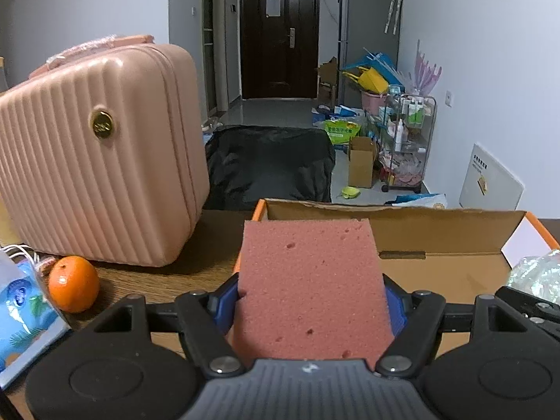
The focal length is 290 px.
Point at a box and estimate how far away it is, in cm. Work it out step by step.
Location: (362, 151)
Edge pixels: (349, 162), (373, 162)
Size in the image = 373 − 349 = 24 px
Physical size ≈ 16.8 cm
Distance from the camera = focal length × physical size / size in the image = 290 × 16.8 / 24 = 203.0 cm
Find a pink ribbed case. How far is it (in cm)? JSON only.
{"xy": [125, 197], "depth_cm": 23.4}
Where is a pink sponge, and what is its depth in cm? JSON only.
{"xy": [312, 289], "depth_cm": 12.4}
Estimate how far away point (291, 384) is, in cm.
5.3
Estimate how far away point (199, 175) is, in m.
0.338
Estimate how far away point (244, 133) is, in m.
1.067
